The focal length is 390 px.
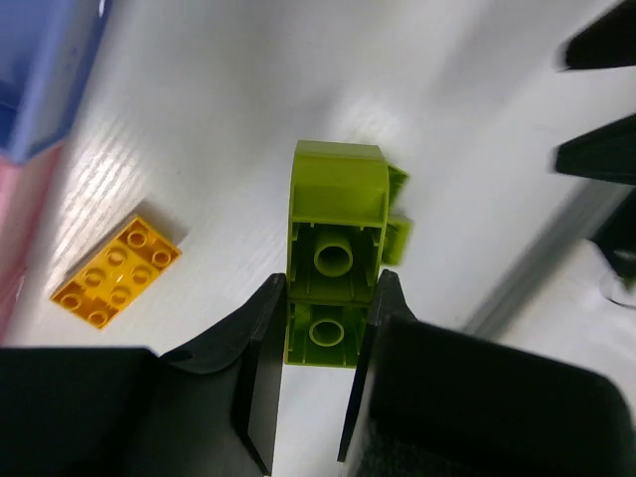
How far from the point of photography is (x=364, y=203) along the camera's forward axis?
0.130 meters

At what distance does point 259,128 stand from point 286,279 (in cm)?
11.7

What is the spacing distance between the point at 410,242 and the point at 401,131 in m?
0.082

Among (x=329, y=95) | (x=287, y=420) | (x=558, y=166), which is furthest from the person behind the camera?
(x=287, y=420)

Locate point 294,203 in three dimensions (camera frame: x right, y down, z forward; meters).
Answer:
(-0.008, -0.013, 0.131)

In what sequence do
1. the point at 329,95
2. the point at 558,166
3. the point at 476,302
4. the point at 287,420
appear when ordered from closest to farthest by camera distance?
the point at 558,166, the point at 329,95, the point at 287,420, the point at 476,302

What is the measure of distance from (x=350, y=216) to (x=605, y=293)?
39.0 centimetres

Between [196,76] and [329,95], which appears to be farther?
[329,95]

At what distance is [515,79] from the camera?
27.2cm

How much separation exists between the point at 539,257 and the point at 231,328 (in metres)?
0.333

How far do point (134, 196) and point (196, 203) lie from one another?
33 millimetres

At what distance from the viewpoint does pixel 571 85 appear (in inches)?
11.46

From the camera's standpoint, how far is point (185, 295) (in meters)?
0.245

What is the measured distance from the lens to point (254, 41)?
0.207m

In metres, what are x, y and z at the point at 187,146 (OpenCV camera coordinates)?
(-0.072, -0.053, 0.215)

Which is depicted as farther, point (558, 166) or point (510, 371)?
point (558, 166)

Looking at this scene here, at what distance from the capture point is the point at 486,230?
31.4 cm

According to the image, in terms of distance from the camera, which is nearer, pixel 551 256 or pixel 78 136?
pixel 78 136

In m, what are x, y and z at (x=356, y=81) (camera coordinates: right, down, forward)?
(0.023, -0.096, 0.234)

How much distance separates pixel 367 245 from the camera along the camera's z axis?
0.476ft

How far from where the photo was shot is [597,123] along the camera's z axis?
31.4 centimetres

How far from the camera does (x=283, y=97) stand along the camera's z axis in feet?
0.731

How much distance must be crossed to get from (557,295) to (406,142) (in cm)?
23.1
